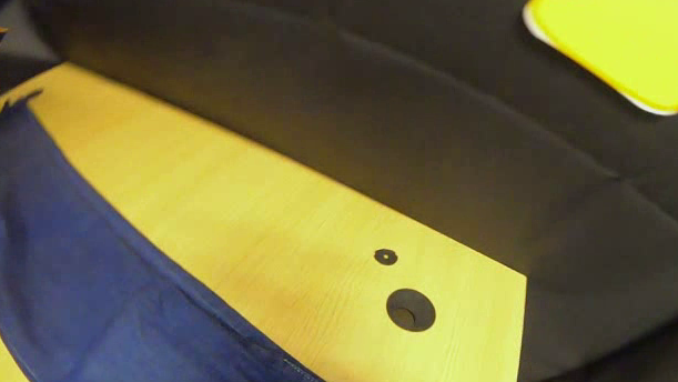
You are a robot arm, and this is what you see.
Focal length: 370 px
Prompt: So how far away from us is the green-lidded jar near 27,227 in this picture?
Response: not in the image

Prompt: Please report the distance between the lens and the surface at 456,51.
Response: 0.242 m

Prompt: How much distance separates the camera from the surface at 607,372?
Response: 0.331 m

